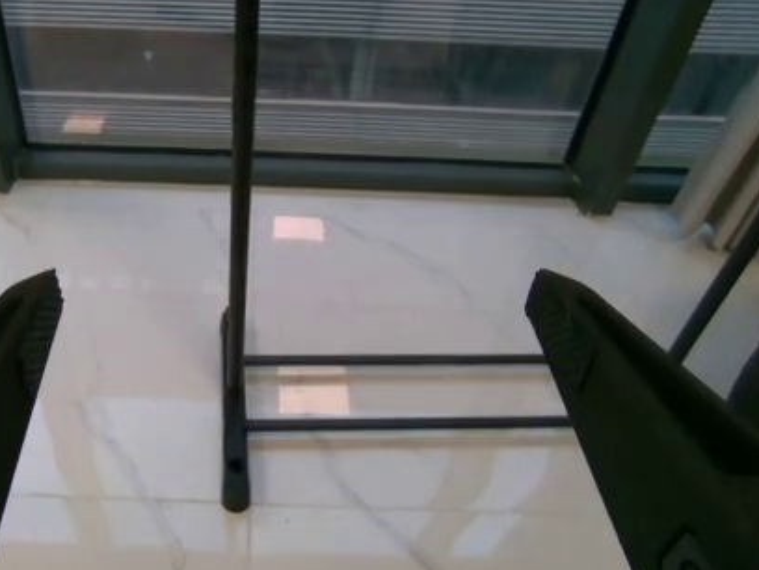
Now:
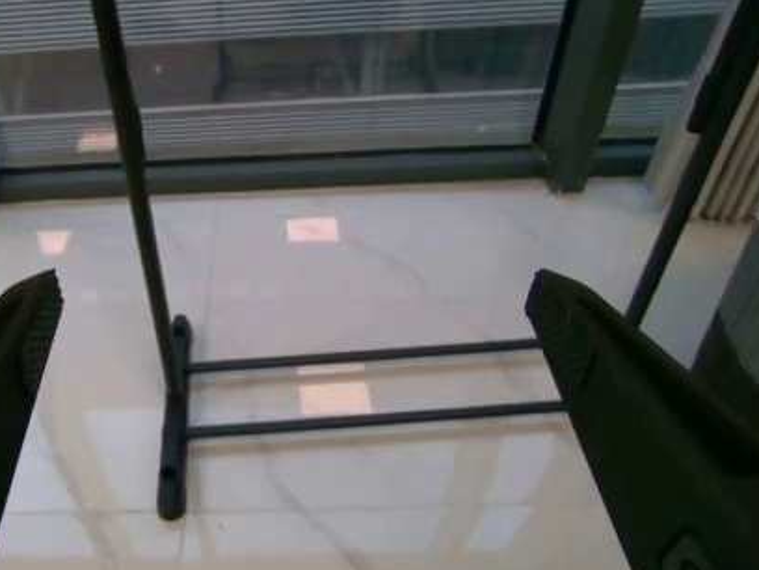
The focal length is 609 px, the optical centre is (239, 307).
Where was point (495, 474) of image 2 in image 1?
[550, 483]
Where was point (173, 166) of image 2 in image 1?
[203, 156]
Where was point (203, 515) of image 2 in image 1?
[268, 508]
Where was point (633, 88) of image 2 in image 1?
[670, 119]
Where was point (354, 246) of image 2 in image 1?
[394, 251]
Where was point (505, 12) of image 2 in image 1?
[552, 33]
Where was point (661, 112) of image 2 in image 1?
[694, 145]
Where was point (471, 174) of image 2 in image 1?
[503, 189]
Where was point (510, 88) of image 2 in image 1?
[543, 108]
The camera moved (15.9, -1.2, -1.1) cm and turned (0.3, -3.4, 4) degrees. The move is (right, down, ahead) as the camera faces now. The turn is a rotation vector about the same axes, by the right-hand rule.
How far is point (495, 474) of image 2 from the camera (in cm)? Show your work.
Same point in image 1: (550, 483)
Lens distortion: small
Corrected for the turn = (550, 483) rotated by (-0.3, 3.4, -4) degrees = (610, 468)
Parallax in x = 610 - 495 = 115 px
Pixels from centre = 610 - 239 = 371 px
Depth = (focal length * move right - pixels from centre * move ahead) / parallax = (609 * 15.9 - 371 * (-1.1)) / 115 = (9683.1 - (-408.1)) / 115 = 10091.2 / 115 = 87.7 cm
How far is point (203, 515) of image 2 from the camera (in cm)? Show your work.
Same point in image 1: (268, 508)
Lens distortion: small
Corrected for the turn = (268, 508) rotated by (-0.3, 3.4, -4) degrees = (319, 509)
Parallax in x = 319 - 203 = 116 px
Pixels from centre = 319 - 239 = 80 px
Depth = (focal length * move right - pixels from centre * move ahead) / parallax = (609 * 15.9 - 80 * (-1.1)) / 116 = (9683.1 - (-88)) / 116 = 9771.1 / 116 = 84.2 cm
